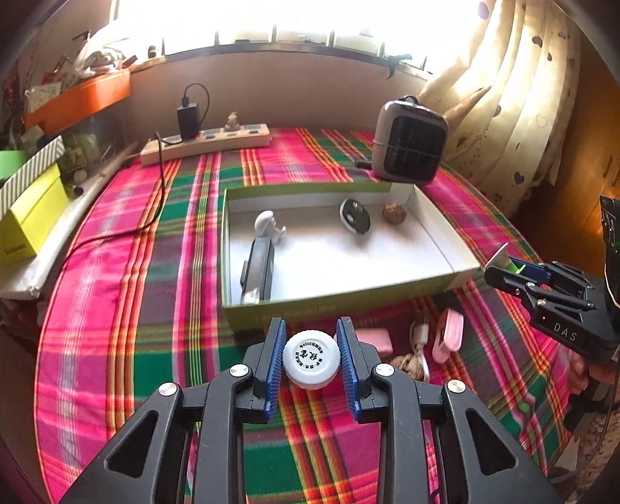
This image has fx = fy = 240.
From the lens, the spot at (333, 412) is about 142 mm away.
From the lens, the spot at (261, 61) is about 404 mm away.
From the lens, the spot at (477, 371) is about 164 mm away.
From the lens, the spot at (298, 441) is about 126 mm away.
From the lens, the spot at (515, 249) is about 299 mm away.
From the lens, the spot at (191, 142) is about 358 mm away.
